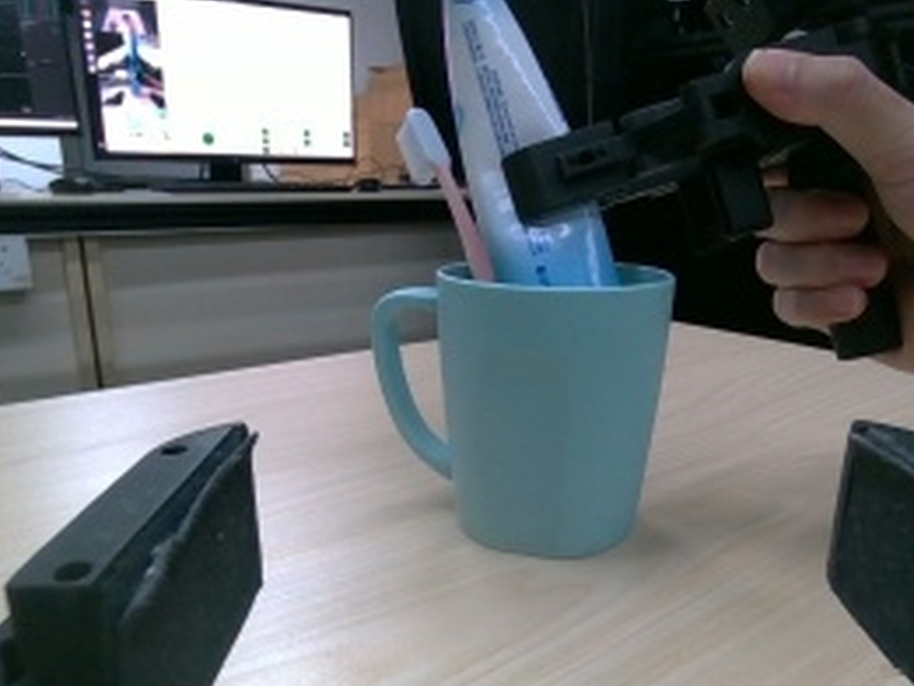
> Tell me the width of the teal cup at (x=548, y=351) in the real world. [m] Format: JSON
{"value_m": 0.108}
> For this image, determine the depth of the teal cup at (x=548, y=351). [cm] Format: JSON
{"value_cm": 25.2}
